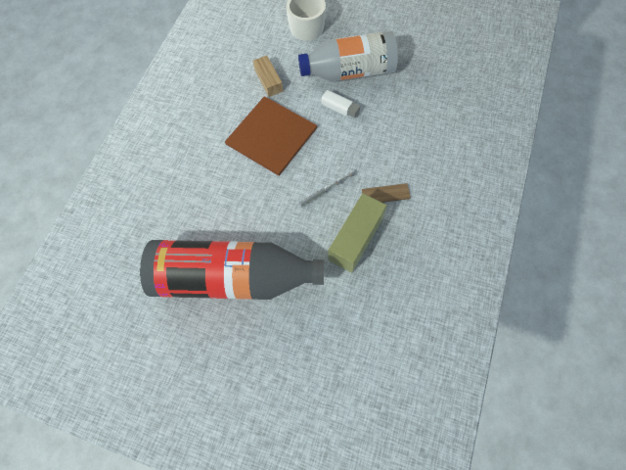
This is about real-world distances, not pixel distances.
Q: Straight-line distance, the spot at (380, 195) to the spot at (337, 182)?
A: Approximately 2.3 in.
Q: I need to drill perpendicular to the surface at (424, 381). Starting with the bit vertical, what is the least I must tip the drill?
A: Approximately 0 deg.
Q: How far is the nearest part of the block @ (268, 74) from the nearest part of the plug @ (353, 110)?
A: Approximately 2.4 in.
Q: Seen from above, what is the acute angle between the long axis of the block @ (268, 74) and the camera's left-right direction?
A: Approximately 65 deg.
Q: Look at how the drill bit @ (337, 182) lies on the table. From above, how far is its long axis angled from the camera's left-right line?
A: Approximately 34 deg.
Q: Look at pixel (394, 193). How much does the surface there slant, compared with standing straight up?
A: Approximately 90 deg.
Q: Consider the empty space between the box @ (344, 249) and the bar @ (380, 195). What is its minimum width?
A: Approximately 0.2 in.
